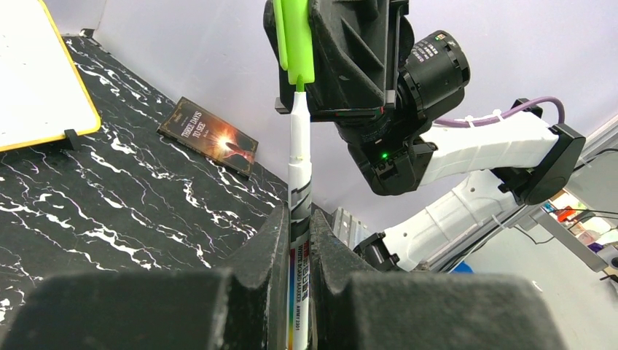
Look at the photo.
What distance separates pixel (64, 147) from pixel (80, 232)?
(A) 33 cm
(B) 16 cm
B
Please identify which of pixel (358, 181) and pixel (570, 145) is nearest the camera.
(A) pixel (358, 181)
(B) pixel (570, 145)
B
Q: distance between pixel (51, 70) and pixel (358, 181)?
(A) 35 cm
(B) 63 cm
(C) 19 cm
B
